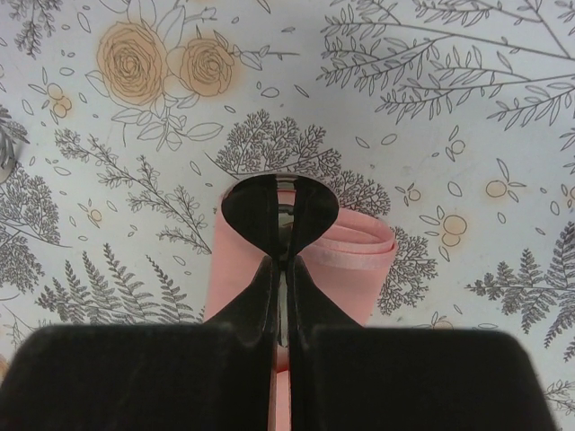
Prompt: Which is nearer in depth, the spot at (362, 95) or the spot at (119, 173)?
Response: spot at (362, 95)

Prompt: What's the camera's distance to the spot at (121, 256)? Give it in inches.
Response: 8.7

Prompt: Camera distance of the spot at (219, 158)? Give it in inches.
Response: 7.2

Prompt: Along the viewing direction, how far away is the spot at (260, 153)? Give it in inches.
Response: 7.0

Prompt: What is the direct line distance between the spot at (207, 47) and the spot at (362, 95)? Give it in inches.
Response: 3.0

